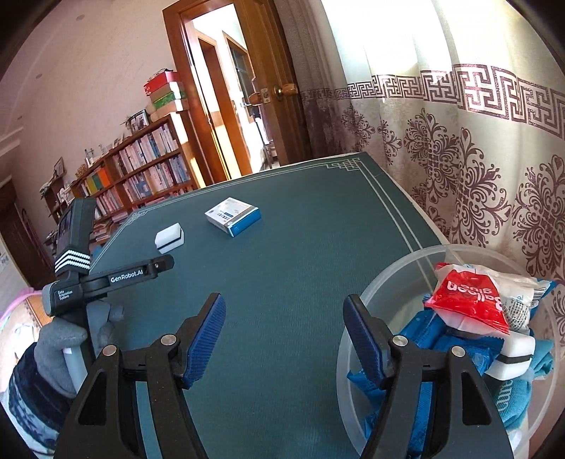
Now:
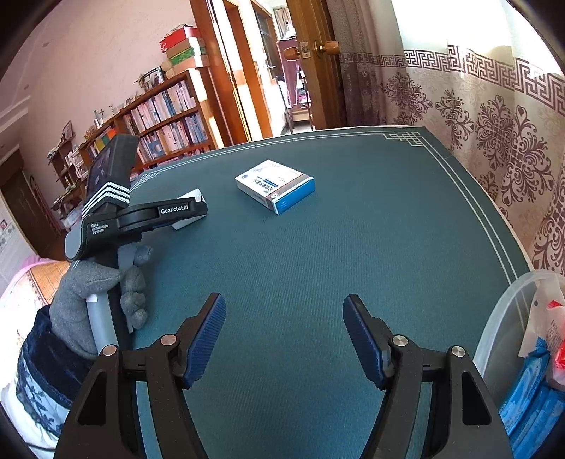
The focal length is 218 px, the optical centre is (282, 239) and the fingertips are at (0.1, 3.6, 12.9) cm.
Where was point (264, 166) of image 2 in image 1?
[226, 203]
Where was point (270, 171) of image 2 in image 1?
[229, 206]
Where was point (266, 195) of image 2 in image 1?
[224, 224]
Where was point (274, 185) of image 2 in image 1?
[231, 215]
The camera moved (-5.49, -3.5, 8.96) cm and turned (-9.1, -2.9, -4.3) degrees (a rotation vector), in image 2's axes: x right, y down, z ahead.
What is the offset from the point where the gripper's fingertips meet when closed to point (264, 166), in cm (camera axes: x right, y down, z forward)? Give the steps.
Match in image 1: (226, 203)
Lens distortion: too large to triangulate
Depth ≈ 30.7 cm
Right of the camera ≈ -2.7 cm
Down from the camera ≈ -10.6 cm
From the fingertips = (right, down, depth) - fingertips = (-2.7, -10.6, 30.7) - (0.1, 3.6, 12.9) = (-2.8, -14.2, 17.8) cm
Is that point where the fingertips would close? no
